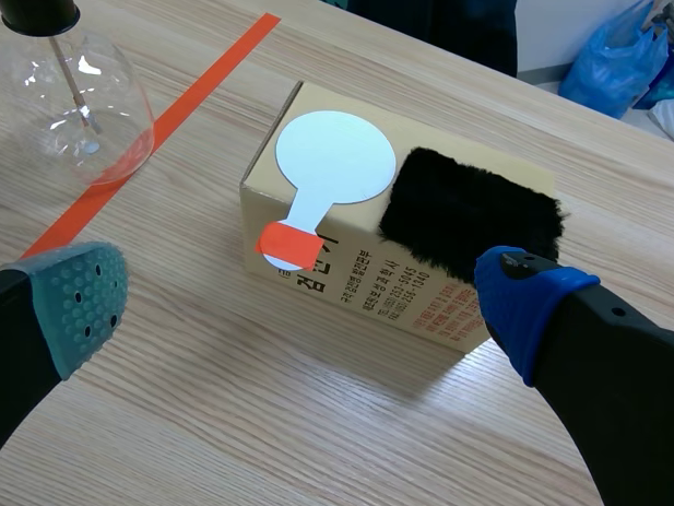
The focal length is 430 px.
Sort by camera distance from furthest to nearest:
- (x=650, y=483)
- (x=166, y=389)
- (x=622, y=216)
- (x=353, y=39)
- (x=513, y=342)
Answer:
(x=353, y=39), (x=622, y=216), (x=166, y=389), (x=513, y=342), (x=650, y=483)

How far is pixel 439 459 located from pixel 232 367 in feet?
0.482

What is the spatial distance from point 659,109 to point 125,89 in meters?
2.107

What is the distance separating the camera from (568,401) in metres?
0.083

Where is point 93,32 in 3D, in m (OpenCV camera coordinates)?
(-0.243, -0.220, 0.422)

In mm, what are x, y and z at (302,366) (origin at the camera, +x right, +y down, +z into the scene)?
(-24, 77, 289)

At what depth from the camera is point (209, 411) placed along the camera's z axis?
26.6 cm

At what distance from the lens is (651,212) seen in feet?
1.362

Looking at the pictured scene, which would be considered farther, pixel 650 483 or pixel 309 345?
pixel 309 345

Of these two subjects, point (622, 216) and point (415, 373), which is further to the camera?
point (622, 216)

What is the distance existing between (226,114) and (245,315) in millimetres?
200

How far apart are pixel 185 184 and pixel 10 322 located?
0.287 m

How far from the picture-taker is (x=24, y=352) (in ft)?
0.265

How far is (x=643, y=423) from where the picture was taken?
6.5 centimetres

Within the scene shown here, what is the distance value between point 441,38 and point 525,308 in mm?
583

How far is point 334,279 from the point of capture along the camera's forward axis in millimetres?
279

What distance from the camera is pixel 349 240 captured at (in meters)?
0.239

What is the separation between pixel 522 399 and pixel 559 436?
3.3cm

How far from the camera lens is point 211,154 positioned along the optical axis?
368 mm

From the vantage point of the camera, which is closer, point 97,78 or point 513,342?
point 513,342

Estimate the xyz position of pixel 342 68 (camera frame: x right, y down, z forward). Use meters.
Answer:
(0.006, -0.197, 0.454)

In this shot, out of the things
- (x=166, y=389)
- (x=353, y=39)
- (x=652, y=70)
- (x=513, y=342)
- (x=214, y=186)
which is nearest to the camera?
(x=513, y=342)

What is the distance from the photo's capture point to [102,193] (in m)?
0.331
